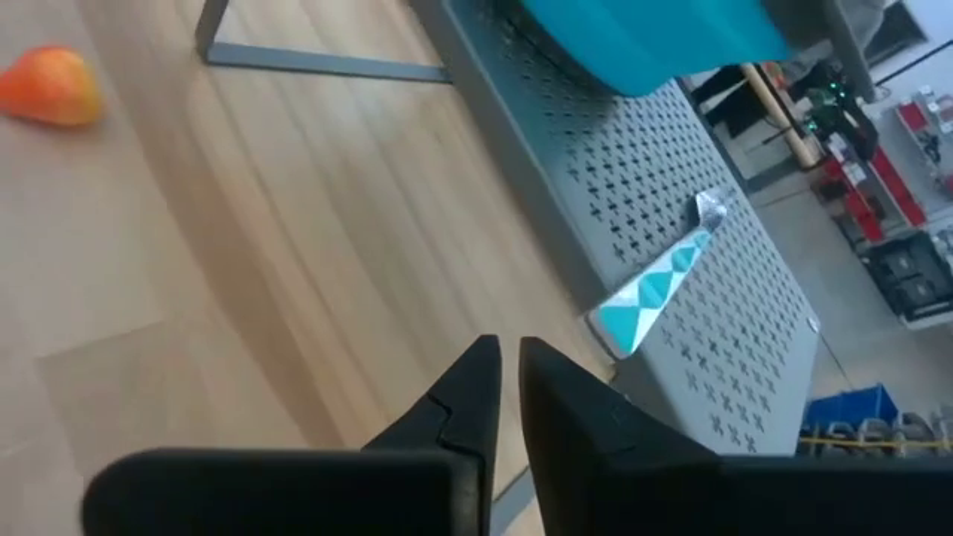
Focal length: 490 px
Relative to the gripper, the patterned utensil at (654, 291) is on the right.
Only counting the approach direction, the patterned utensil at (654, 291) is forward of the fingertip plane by 4 cm.
